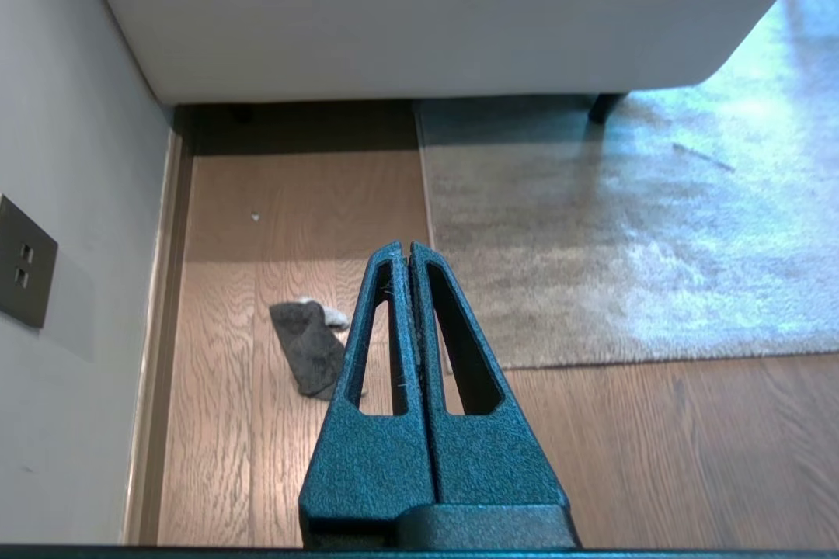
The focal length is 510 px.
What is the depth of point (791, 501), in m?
0.682
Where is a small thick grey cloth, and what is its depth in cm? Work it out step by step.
Position in the image: (311, 346)
Edges: (286, 358), (337, 338)
Size in the image = √((337 − 286)² + (358 − 338)²) = 55 px
Real size ≈ 7.3 cm
Distance from the camera = focal length × real size / size in the image = 510 × 7.3 / 55 = 67.7 cm
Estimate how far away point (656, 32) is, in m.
0.669
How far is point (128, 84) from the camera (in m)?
0.651
